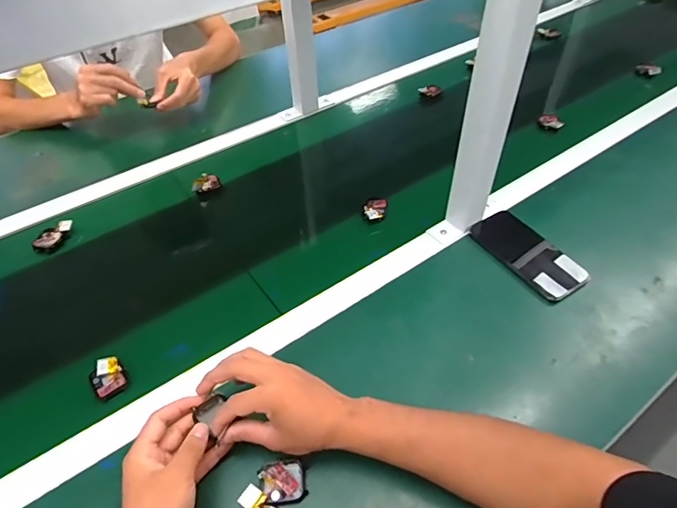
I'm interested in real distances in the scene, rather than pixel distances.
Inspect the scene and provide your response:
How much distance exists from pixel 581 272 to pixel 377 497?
0.39 meters

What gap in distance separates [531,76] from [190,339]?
1266 mm

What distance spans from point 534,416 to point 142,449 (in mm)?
390

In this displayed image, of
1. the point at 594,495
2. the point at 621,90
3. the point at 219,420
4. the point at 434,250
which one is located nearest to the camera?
the point at 594,495

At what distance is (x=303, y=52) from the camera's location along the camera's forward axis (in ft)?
2.65

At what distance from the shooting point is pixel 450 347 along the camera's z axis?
51.9 centimetres

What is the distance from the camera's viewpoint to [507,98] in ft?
1.67

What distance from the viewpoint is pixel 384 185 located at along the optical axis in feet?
3.67

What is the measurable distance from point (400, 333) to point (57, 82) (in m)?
0.98

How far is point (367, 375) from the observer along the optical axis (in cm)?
51.2

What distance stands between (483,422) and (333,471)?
15.3 centimetres

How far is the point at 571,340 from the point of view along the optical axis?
520 millimetres

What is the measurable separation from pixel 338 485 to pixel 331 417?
79 millimetres

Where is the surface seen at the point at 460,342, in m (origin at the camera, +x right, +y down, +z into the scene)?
(0.143, 0.104, 0.522)

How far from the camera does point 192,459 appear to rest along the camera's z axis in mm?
398

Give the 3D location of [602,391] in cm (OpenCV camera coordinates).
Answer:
(28.5, 14.9, 48.1)

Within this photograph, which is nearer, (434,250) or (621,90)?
(434,250)

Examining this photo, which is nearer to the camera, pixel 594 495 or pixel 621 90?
pixel 594 495

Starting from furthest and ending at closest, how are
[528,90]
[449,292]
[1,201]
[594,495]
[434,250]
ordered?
[528,90] > [1,201] > [434,250] > [449,292] > [594,495]

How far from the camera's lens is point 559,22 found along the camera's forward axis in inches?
48.31

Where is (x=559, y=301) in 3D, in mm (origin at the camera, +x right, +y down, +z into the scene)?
(278, 59, 557)

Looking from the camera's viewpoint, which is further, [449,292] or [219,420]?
[449,292]

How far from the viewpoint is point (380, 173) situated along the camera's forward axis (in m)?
1.10
